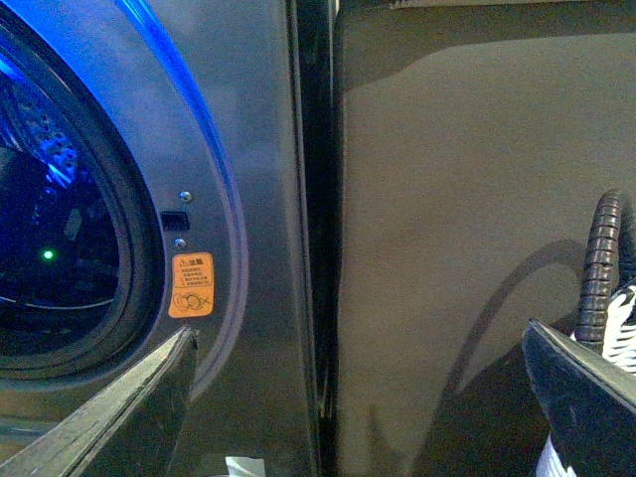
<question>In this photo, which edge of the yellow-orange sticker at pixel column 193, row 268 faces toward the black ribbed hose at pixel column 612, row 224: right or left?</question>
<answer>Right</answer>
<question>Suppose the black ribbed hose at pixel column 612, row 224 and the yellow-orange sticker at pixel column 193, row 268 traded spots. Would the black ribbed hose at pixel column 612, row 224 then be farther from the camera than the yellow-orange sticker at pixel column 193, row 268?</question>
<answer>Yes</answer>
<question>Suppose the yellow-orange sticker at pixel column 193, row 268 and the black ribbed hose at pixel column 612, row 224 swapped spots. In the image, which side of the black ribbed hose at pixel column 612, row 224 would the yellow-orange sticker at pixel column 193, row 268 then be on: left or right?</question>
<answer>Right</answer>
